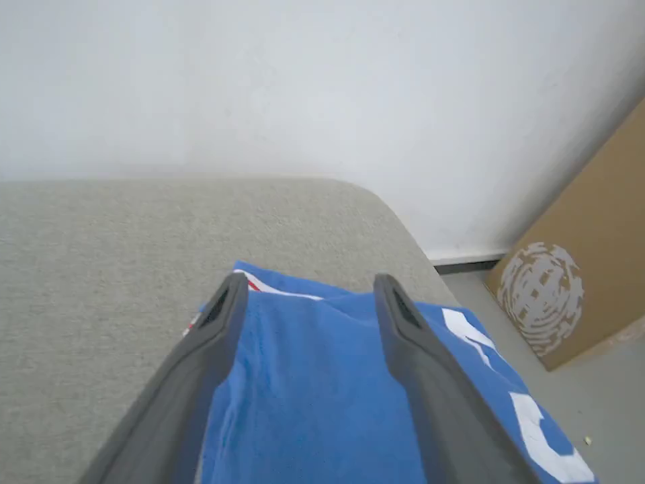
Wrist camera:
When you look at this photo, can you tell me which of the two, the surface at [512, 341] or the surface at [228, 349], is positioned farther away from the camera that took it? surface at [512, 341]
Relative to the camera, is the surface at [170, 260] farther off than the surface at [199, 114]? No.
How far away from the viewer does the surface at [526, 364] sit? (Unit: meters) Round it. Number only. 0.68
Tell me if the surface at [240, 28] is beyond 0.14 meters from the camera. Yes.
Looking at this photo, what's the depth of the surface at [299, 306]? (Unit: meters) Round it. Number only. 0.20
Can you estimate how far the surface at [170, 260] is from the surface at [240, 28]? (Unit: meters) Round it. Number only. 0.26
